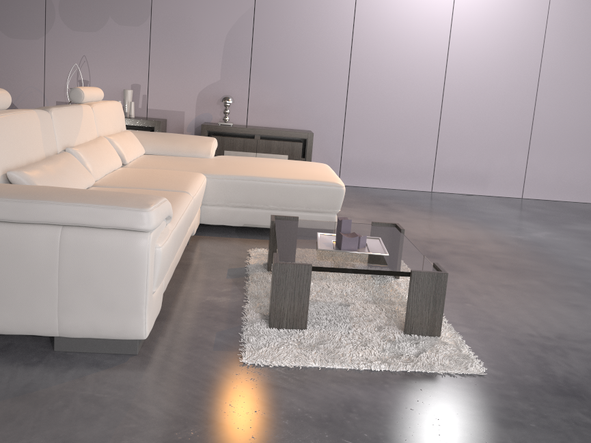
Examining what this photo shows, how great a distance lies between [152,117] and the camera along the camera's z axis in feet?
19.9

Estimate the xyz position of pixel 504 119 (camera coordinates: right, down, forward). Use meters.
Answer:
(2.20, -1.08, 6.27)

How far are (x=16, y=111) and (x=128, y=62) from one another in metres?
3.55

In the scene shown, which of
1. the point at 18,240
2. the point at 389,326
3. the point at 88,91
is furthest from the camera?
the point at 88,91

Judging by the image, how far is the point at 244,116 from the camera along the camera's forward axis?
241 inches

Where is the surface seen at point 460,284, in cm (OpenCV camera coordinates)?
(88, 34, 324)

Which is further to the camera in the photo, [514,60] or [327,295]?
[514,60]

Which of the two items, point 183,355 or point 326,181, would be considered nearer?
point 183,355

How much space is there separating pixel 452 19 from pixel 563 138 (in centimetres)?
175

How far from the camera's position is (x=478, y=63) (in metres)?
6.12

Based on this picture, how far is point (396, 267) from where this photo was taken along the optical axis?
2482 millimetres

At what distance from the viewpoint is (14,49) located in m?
5.86

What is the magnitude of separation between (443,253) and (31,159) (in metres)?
2.47

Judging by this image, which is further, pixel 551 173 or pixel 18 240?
pixel 551 173

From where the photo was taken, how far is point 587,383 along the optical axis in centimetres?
219

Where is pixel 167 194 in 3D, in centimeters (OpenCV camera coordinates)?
(-62, -13, 295)

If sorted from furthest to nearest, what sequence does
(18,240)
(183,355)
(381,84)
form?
(381,84), (183,355), (18,240)

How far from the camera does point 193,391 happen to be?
1.93 metres

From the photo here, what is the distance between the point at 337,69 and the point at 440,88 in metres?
1.09

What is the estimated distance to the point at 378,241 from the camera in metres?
2.82

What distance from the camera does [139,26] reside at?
5867mm

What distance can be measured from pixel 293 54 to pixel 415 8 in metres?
1.32

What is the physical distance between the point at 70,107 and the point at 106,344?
5.36ft
